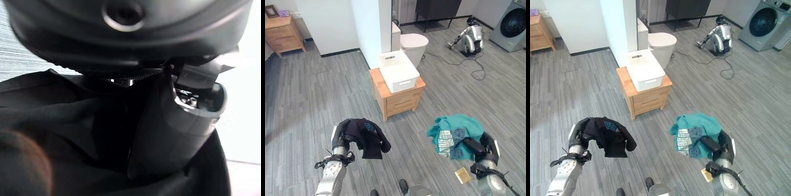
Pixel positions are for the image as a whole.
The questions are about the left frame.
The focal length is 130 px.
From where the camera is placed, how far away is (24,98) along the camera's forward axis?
0.156 m

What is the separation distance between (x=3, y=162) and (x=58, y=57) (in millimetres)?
76

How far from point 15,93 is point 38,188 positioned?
0.136 meters

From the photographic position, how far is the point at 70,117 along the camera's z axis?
0.119 m

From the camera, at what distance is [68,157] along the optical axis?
9.3 centimetres

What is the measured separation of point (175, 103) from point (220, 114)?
0.022 meters

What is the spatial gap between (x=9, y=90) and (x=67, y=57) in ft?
0.508

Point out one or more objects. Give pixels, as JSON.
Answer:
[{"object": "black cloth", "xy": [59, 123]}]

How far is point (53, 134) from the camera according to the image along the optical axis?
0.105 meters

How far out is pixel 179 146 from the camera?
0.217 feet

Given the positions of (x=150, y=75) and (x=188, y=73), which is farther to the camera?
(x=150, y=75)

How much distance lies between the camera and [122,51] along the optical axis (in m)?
0.057

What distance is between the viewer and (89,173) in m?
0.084

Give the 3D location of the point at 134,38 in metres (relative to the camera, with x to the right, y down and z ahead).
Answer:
(0.001, -0.023, 0.051)

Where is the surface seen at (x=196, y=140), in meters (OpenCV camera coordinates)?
(0.035, 0.022, 0.064)

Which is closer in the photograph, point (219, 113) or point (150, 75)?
point (219, 113)

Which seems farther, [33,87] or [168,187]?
[33,87]

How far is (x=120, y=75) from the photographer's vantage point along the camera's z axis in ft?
0.306
